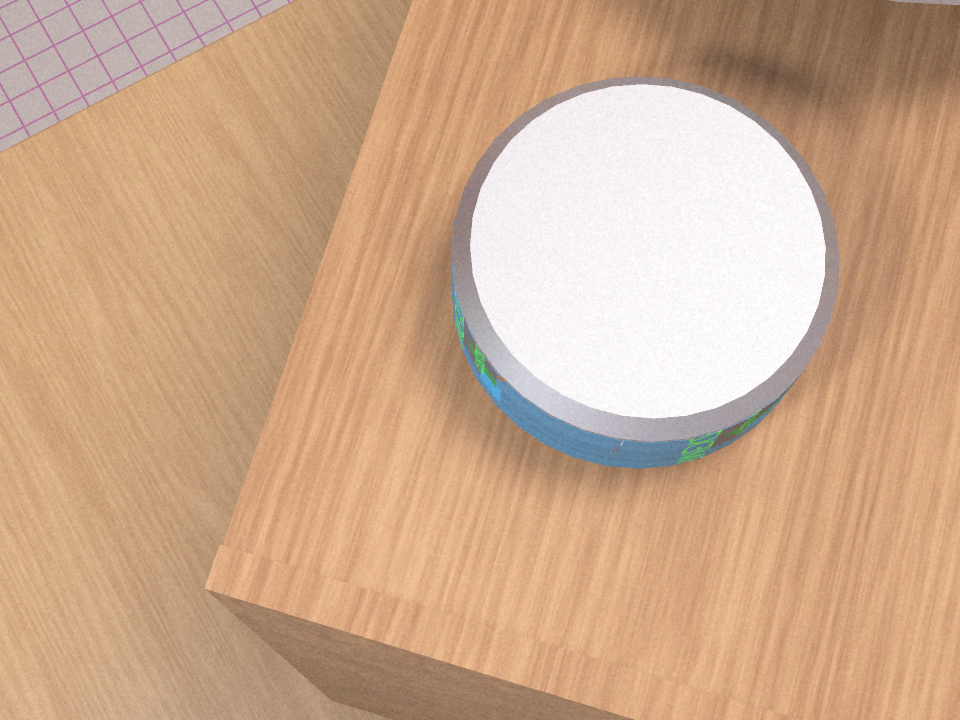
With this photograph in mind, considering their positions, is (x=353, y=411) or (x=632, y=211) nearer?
(x=632, y=211)

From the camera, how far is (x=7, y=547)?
0.70 meters

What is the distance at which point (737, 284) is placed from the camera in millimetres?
328

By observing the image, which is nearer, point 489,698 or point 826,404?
point 826,404

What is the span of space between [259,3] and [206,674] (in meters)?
0.93

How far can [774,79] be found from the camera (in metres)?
0.38

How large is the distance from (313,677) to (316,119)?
1.049 ft

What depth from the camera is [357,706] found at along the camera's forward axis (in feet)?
2.19

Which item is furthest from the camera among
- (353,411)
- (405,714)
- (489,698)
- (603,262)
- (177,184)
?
(177,184)

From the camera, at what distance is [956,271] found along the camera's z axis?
0.37 meters

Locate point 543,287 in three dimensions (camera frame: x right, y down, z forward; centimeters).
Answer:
(1.4, -1.6, 32.7)

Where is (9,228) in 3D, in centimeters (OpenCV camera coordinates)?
(-23.1, -6.4, 74.9)

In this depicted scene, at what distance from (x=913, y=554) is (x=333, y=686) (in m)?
0.28

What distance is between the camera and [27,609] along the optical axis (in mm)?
696

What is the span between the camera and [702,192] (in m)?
0.33

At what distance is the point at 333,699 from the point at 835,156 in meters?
0.39

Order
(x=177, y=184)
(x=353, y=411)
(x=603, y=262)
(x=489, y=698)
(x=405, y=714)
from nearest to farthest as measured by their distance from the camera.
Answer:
(x=603, y=262) → (x=353, y=411) → (x=489, y=698) → (x=405, y=714) → (x=177, y=184)

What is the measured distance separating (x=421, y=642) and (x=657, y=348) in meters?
0.08

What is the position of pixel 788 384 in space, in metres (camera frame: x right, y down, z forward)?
(0.066, 0.005, 0.326)

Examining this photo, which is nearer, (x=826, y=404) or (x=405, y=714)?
(x=826, y=404)

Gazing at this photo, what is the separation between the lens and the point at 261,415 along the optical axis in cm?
72.4

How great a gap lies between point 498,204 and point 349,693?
0.995 ft

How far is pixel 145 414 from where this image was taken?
2.372 feet
